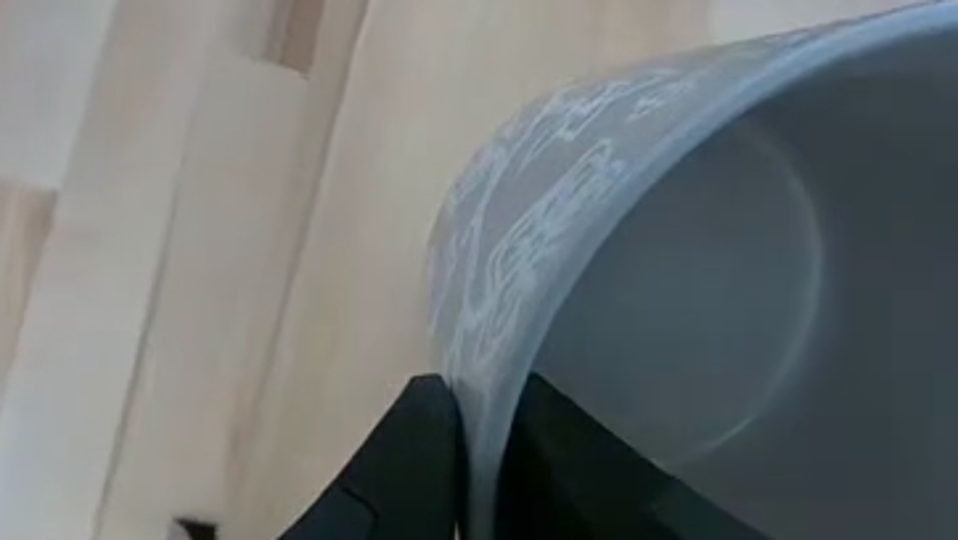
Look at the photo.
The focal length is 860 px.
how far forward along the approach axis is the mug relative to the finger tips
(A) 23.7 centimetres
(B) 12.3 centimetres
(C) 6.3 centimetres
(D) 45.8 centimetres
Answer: (C) 6.3 centimetres
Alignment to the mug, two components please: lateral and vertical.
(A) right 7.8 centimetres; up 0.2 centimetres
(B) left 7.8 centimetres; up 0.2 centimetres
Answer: (A) right 7.8 centimetres; up 0.2 centimetres
